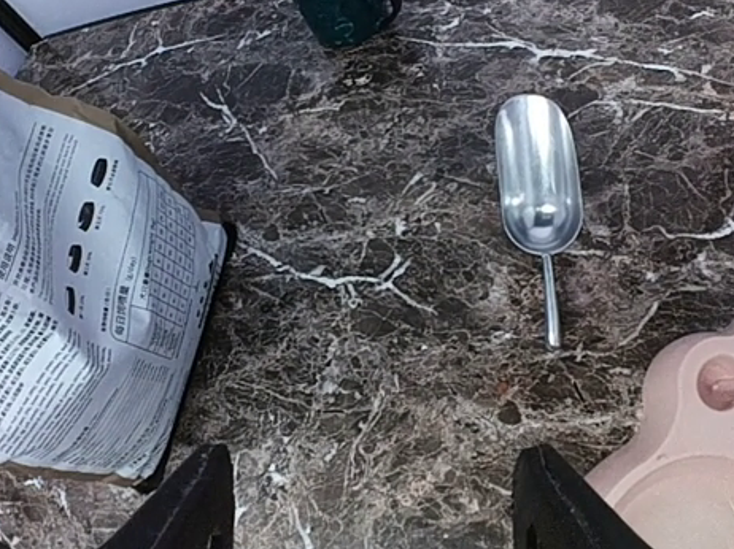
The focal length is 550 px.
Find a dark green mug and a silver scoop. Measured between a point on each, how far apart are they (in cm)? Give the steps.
Dark green mug: pixel (348, 2), depth: about 49.1 cm
Silver scoop: pixel (536, 153), depth: about 36.5 cm
Offset across the image: about 20.4 cm
Depth offset = 49.1 - 36.5 = 12.6 cm
Distance = sqrt(offset across the image^2 + depth offset^2) = sqrt(20.4^2 + 12.6^2) = 24.0 cm
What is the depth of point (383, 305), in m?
0.407
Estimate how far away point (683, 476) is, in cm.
26.3
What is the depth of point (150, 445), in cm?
35.3
